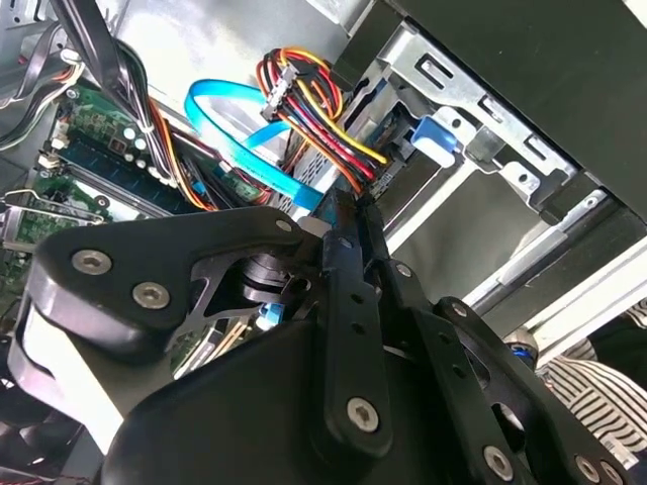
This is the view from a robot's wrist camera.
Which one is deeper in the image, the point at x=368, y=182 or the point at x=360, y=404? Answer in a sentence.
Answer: The point at x=368, y=182 is the farther one.
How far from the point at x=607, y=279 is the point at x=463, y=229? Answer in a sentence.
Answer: They're about 25.3 cm apart.
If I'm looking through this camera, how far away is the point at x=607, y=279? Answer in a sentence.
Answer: Its depth is about 38.8 cm.
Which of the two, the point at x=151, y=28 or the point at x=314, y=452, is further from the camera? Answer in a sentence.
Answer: The point at x=151, y=28 sits farther back.
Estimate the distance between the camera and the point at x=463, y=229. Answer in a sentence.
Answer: It's 23.4 cm away.
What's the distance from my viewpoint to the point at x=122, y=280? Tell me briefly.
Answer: Roughly 7.0 cm.
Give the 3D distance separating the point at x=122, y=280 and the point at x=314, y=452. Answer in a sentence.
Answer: The distance is about 4.4 cm.
